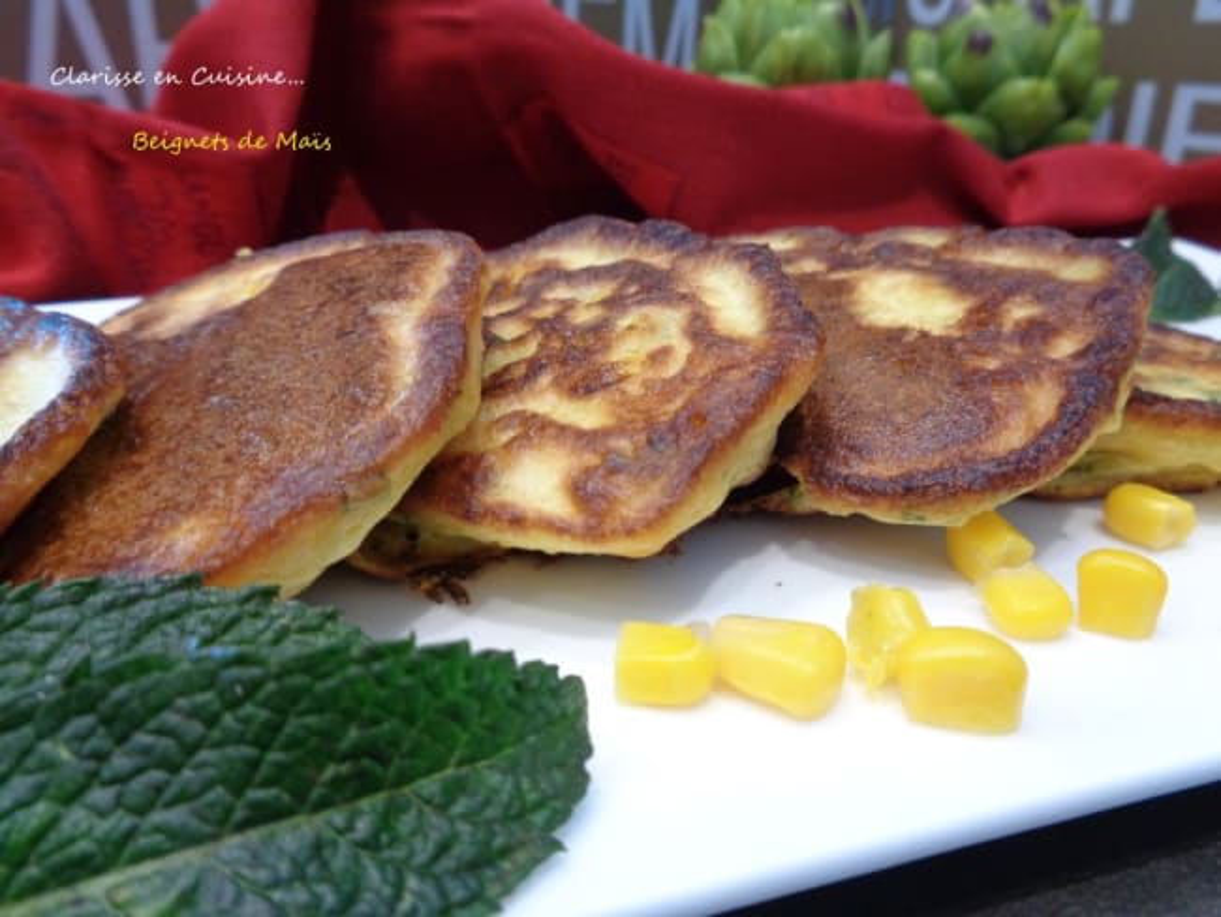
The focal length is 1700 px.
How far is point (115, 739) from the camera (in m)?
0.116
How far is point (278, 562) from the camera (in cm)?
14.0
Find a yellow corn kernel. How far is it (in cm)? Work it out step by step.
Position in the image: (780, 662)
Endpoints: (712, 637), (842, 684)
Span in the image = √((842 - 712)² + (684 - 637)²) = 138 px
True span ≈ 1.1 cm
Depth = focal length × true span / span in the image = 1700 × 1.1 / 138 = 13.6 cm
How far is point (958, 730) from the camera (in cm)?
13.2
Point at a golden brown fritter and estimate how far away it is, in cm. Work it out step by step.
Position in the image: (613, 393)
Endpoints: (372, 570), (778, 269)
Span in the image = √((778 - 372)² + (570 - 269)²) = 505 px
True span ≈ 4.6 cm
Depth = focal length × true span / span in the image = 1700 × 4.6 / 505 = 15.5 cm
